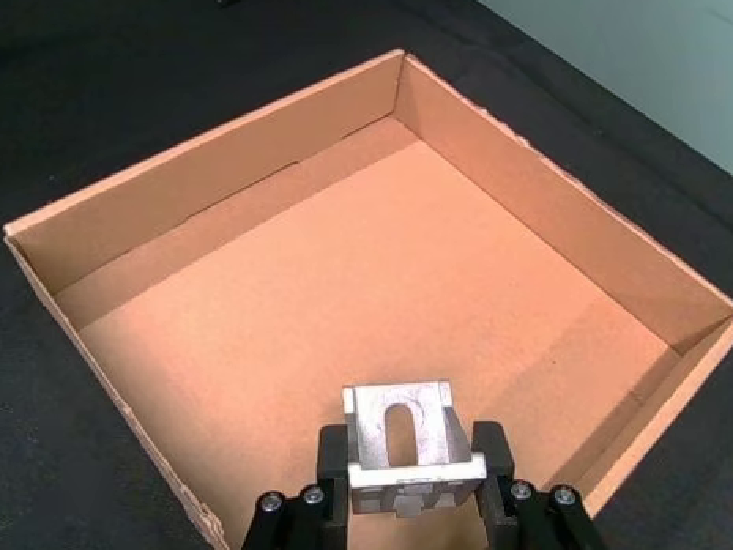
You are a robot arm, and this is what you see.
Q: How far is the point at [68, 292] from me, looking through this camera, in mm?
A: Around 250 mm.
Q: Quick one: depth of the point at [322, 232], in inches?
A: Around 11.2 in.
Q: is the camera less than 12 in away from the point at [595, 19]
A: No.
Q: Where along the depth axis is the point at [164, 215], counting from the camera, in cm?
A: Around 26.5 cm.
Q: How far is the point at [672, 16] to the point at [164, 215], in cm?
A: Around 55.7 cm.
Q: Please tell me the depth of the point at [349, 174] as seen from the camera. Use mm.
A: Around 308 mm.
